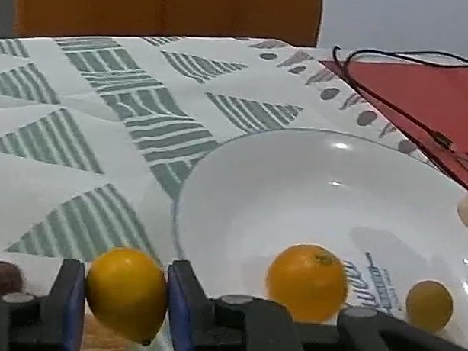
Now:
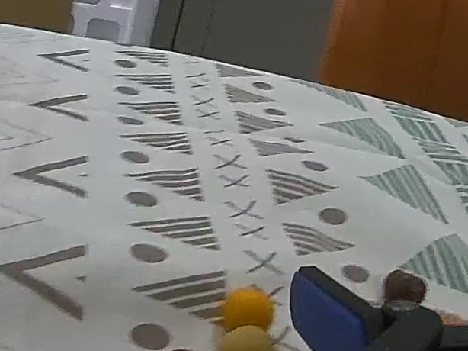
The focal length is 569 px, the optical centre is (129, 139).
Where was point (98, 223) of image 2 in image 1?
out of view
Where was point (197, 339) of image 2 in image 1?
out of view
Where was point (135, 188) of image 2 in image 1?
out of view
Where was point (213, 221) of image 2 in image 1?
out of view
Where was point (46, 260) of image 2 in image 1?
out of view
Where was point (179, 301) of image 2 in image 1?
out of view
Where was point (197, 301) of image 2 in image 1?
out of view
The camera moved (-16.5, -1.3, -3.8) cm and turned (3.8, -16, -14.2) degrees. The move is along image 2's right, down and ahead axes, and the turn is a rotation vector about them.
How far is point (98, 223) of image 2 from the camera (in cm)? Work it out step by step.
Same point in image 1: out of view, so can't triangulate
Depth by eye ≈ 30.0 cm
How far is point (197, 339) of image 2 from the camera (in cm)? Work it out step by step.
Same point in image 1: out of view, so can't triangulate
Depth by eye ≈ 25.1 cm
